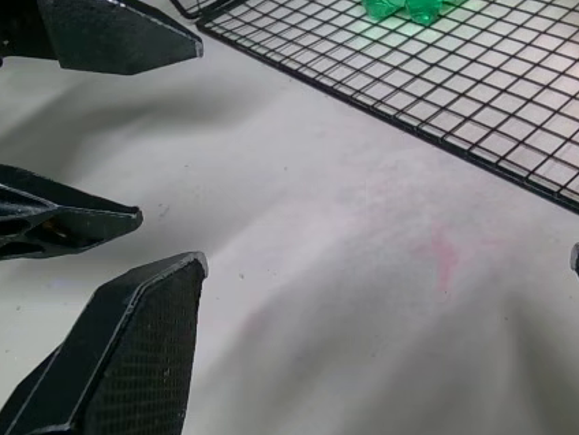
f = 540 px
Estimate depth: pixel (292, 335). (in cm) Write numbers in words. Fifteen centimetres
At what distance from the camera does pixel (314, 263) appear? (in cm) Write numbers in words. Seventeen centimetres
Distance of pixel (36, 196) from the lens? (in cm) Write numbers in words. Thirteen centimetres
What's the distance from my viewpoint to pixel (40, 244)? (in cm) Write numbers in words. Fourteen centimetres
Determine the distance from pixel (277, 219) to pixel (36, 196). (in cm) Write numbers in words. Eight centimetres
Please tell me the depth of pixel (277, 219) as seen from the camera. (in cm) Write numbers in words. Nineteen centimetres
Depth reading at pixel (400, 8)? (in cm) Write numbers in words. Twenty-seven centimetres
